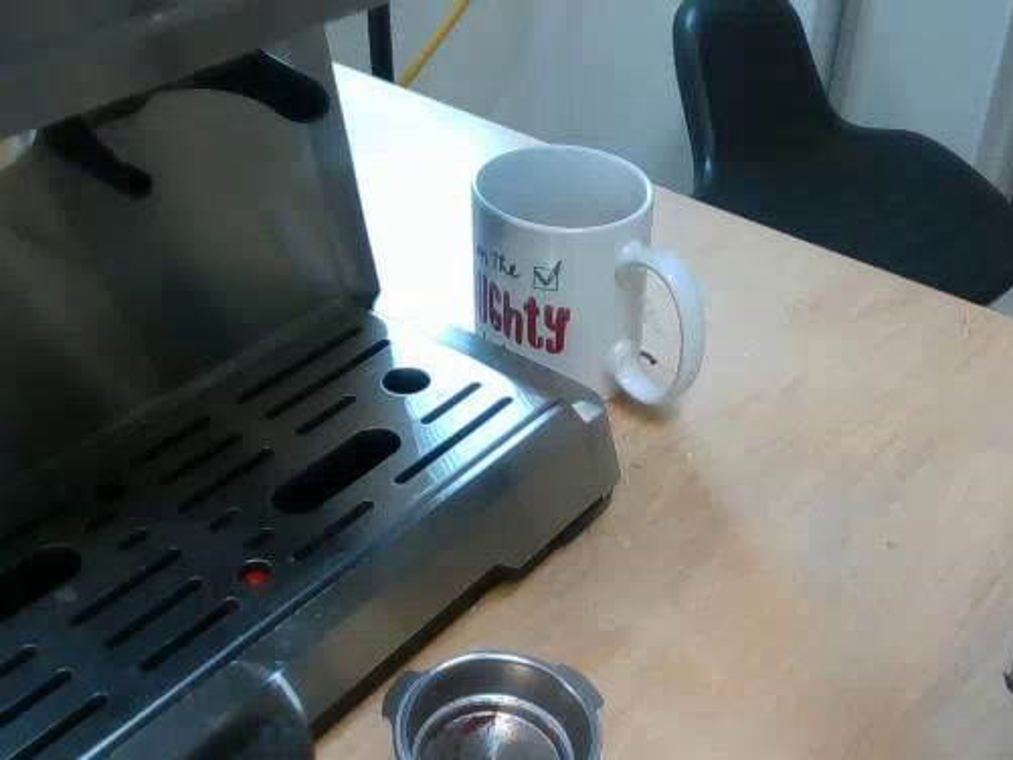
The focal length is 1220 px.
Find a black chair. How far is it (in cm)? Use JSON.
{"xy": [850, 142], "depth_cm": 123.8}
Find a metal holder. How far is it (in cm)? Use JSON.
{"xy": [494, 758], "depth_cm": 36.7}
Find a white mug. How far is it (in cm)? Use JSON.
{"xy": [563, 273], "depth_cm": 52.6}
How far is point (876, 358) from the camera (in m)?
0.633
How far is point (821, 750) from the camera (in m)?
0.438
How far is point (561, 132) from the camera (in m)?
1.583
